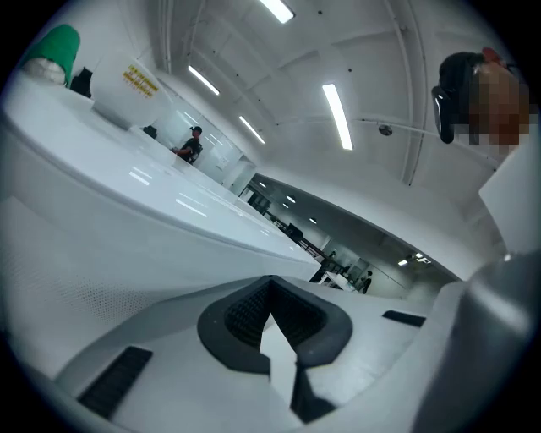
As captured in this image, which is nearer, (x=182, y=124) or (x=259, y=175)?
(x=182, y=124)

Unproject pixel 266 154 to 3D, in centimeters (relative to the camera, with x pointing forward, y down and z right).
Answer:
(564.5, -279.2, -14.9)

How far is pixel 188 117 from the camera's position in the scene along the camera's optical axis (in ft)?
10.939

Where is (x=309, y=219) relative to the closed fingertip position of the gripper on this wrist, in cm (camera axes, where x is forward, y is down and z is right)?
(452.3, 15.4, 148.1)

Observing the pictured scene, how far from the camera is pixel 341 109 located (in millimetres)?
1390

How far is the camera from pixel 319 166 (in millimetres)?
3614

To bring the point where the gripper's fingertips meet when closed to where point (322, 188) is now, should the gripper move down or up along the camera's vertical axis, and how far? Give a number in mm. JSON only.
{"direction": "up", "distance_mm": 787}

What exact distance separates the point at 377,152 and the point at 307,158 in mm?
2160

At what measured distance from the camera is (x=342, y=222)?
3.956m

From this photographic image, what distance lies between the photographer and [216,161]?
4.619 m

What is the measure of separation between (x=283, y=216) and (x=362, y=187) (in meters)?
3.196

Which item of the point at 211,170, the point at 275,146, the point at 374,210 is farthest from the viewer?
the point at 275,146

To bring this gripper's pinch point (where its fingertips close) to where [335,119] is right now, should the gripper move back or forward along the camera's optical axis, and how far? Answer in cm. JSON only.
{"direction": "forward", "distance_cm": 151.6}

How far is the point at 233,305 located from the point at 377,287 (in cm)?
518.0

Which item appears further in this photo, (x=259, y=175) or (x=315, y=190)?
(x=259, y=175)

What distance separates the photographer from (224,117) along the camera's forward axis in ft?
13.366

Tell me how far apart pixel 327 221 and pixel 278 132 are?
3791mm

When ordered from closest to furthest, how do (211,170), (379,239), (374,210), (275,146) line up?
(374,210)
(379,239)
(211,170)
(275,146)

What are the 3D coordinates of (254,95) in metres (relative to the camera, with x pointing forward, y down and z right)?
(3.349, -3.952, -0.530)

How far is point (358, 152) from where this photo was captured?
2611mm

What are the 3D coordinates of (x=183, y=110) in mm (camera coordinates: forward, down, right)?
(3101, -3516, -2941)

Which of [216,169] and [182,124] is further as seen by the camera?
[216,169]

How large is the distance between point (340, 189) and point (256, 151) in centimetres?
404.0

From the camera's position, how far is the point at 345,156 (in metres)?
3.050

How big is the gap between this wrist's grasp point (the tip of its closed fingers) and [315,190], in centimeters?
377.9

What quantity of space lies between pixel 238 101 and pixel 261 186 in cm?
358.7

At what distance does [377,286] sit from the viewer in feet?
10.101
